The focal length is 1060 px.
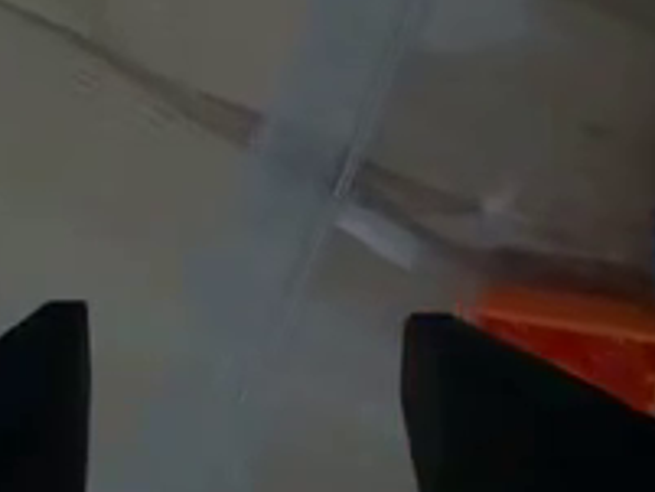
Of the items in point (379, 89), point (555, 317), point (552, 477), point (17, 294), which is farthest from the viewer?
point (17, 294)

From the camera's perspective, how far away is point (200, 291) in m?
0.232

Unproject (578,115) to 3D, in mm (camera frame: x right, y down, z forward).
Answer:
(46, -25, 208)

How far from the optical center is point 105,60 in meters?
0.225

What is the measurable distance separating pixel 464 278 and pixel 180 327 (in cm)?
6.2

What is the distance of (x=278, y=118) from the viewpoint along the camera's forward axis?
220 mm

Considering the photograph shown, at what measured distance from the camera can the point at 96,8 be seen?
222 mm

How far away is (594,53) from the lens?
0.205 metres

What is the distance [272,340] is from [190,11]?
0.072 meters

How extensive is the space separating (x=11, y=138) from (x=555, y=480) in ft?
0.596

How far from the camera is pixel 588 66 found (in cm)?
20.5

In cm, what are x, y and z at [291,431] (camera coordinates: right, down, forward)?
(-0.9, 4.0, 23.5)

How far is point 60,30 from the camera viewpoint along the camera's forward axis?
8.86 inches

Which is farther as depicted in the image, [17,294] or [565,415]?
[17,294]

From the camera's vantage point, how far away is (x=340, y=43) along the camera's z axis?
214mm

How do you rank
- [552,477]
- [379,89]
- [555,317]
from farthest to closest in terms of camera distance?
[379,89], [555,317], [552,477]

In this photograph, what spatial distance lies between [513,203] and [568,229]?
1.1 cm

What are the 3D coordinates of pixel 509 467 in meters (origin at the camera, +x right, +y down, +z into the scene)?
(0.014, 0.017, 0.087)

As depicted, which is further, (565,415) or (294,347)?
(294,347)

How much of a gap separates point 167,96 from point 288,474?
0.087 meters

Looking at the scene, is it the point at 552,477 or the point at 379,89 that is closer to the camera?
the point at 552,477

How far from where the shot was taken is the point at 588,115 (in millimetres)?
207

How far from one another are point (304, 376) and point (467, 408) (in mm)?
140
